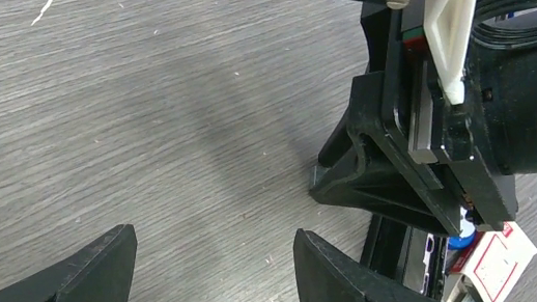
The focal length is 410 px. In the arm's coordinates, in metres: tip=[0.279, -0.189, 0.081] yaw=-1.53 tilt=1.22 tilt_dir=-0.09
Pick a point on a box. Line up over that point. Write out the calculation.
Box: at (484, 274)
Going straight down, the gripper lands at: (171, 258)
Offset right in the image ≈ 0.203 m
Offset up in the image ≈ -0.002 m
Image right, in the arm's axes = (cos(yaw), sin(yaw)) = (cos(-1.53), sin(-1.53)) = (0.041, -0.999)
Image up, in the arm's axes = (-sin(yaw), cos(yaw)) = (0.999, 0.041)
Move = offset right * image right + offset up * image up = 0.203 * (0.041, -0.999) + (-0.002) * (0.999, 0.041) = (0.006, -0.203) m
Target = tip + move = (0.279, -0.189) + (0.006, -0.203) = (0.285, -0.392) m
Distance to move = sqrt(0.006^2 + (-0.203)^2) = 0.203 m
Already lined up (within 0.02 m)? 0.203 >= 0.02, so no
